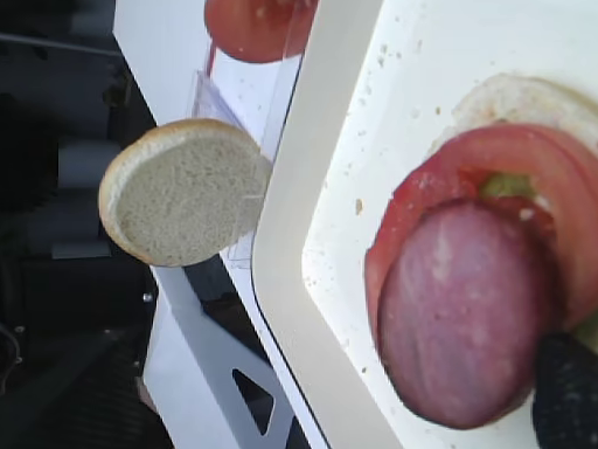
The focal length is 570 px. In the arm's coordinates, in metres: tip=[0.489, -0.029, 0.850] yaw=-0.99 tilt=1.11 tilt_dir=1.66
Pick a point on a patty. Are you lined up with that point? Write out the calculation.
Patty: at (463, 313)
Going straight down, the gripper lands at: (448, 362)
Error right in the image: about 0.005 m
Error up in the image: about 0.012 m
Image right, in the arm's axes = (cos(yaw), sin(yaw)) = (cos(-0.99), sin(-0.99)) = (0.549, -0.836)
Image up, in the arm's axes = (-sin(yaw), cos(yaw)) = (0.836, 0.549)
Move = error right * image right + error up * image up = 0.005 * (0.549, -0.836) + 0.012 * (0.836, 0.549) = (0.013, 0.002) m
New position = tip + move = (0.489, -0.029) + (0.013, 0.002) = (0.502, -0.027) m
Length of the move = sqrt(0.013^2 + 0.002^2) = 0.013 m
Lined up (within 0.02 m)? 0.013 < 0.02, so yes
